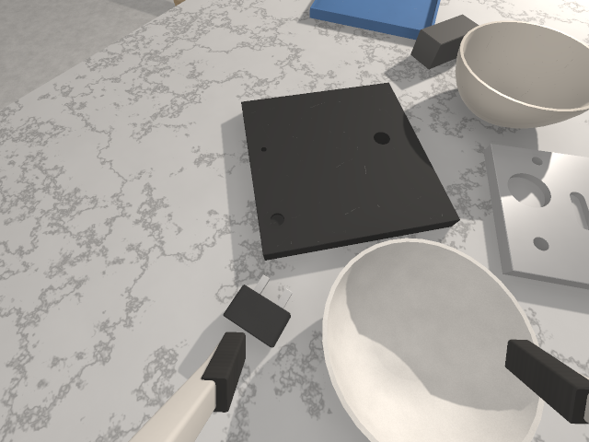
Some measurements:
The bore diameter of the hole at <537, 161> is 1cm.
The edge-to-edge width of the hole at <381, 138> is 2cm.
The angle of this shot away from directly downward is 26 degrees.
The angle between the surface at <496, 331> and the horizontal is 53 degrees.
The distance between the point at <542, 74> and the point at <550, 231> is 21cm.
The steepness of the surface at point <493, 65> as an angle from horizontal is 48 degrees.
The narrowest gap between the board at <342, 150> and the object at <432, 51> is 8cm.
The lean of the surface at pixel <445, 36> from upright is 89 degrees.
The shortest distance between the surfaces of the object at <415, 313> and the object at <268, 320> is 3cm.
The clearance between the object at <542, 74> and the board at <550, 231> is 2cm.
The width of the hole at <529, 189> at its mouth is 4cm.
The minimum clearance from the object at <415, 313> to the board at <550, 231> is 5cm.
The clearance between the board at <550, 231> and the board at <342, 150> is 4cm.
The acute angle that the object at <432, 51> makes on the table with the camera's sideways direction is 29 degrees.
